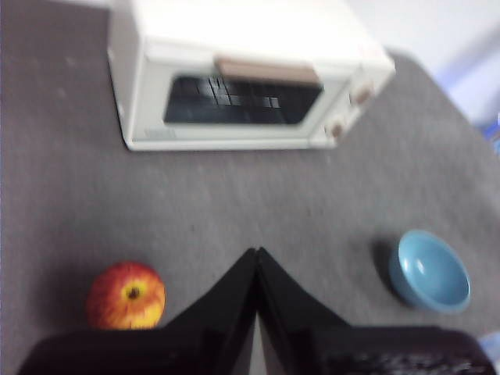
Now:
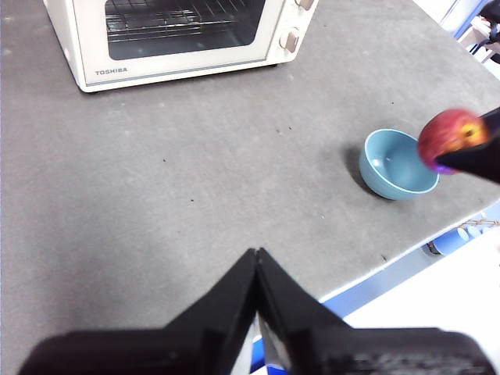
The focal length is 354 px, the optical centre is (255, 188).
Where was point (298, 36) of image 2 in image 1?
[343, 125]
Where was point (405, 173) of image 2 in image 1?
[434, 284]
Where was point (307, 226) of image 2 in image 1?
hidden
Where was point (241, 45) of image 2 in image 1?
[287, 123]
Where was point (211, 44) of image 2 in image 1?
[258, 120]
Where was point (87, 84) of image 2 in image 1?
[133, 140]
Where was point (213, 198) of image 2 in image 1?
hidden
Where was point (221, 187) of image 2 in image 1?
hidden
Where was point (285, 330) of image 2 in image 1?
on the gripper
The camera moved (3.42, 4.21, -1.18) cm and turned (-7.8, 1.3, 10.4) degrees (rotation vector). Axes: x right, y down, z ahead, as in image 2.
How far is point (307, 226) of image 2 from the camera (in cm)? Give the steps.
In image 1: hidden, so can't triangulate
Depth by eye ≈ 49.2 cm
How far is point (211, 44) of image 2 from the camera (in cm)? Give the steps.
In image 1: (258, 120)
Lens distortion: small
Corrected for the turn = (258, 120) rotated by (7.8, -1.3, -10.4) degrees = (233, 70)
Disparity in y = 70 - 44 = 26 px
Pixels from centre = 70 - 188 = -118 px
Depth = (focal length * move down - pixels from centre * move ahead) / disparity = (354 * 4.21 - (-118) * (-1.18)) / 26 = (1490.34 - 139.24) / 26 = 1351.1 / 26 = 52.0 cm
